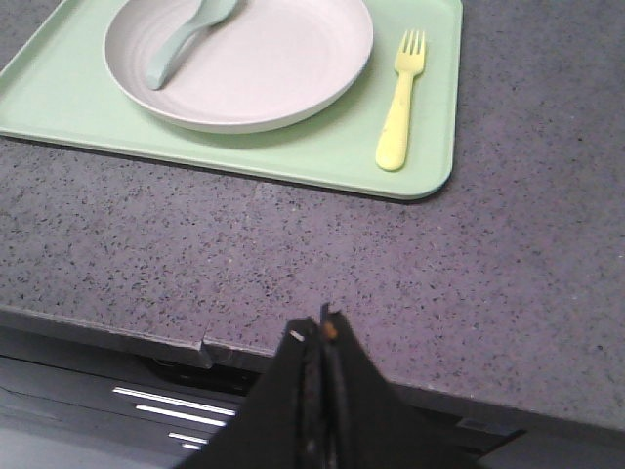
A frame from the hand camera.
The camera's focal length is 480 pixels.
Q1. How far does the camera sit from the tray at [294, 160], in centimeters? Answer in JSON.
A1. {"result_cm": 36.2}

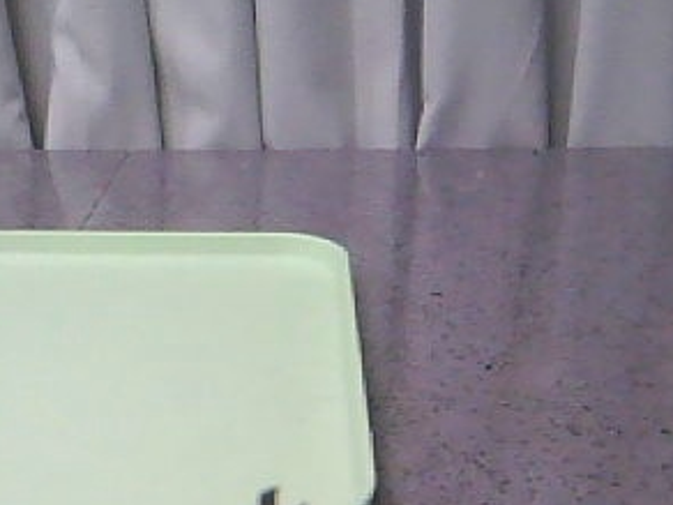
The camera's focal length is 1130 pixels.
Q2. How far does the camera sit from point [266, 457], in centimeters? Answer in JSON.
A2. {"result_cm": 35.1}

